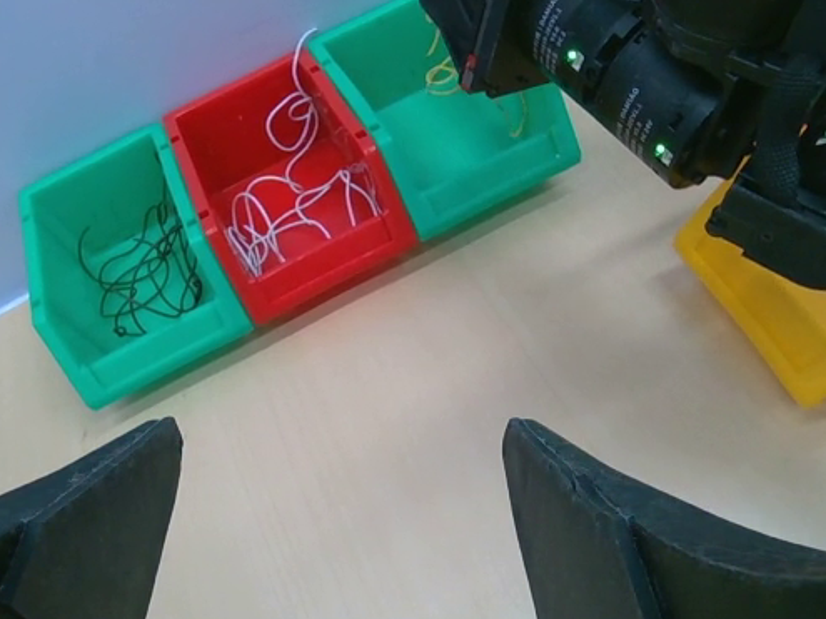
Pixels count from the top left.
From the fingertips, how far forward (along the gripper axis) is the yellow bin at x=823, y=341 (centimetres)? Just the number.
11.6
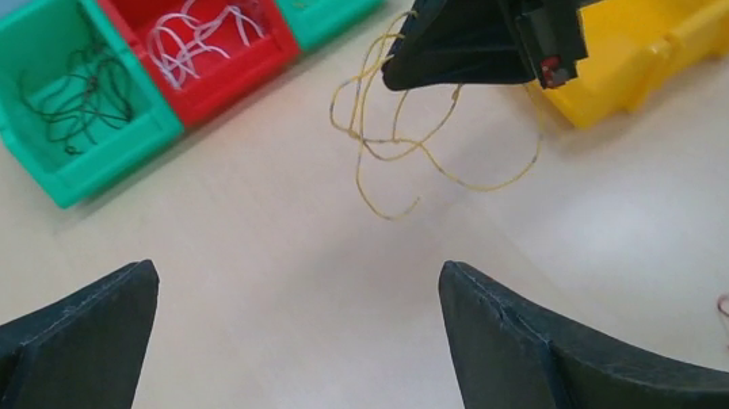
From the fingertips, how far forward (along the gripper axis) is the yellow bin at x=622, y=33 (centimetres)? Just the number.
31.2
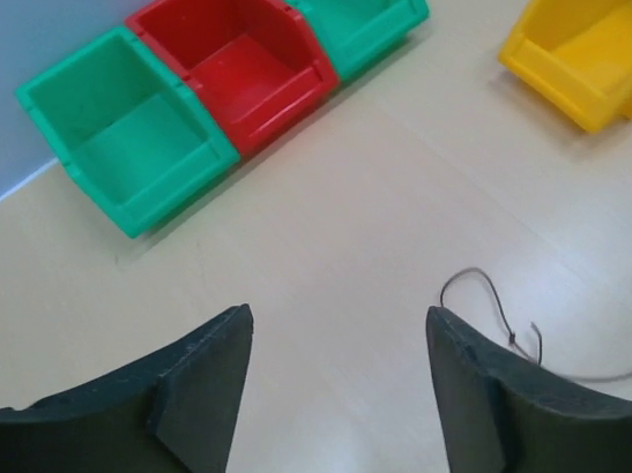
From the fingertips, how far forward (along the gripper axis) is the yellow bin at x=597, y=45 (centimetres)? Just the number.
35.9
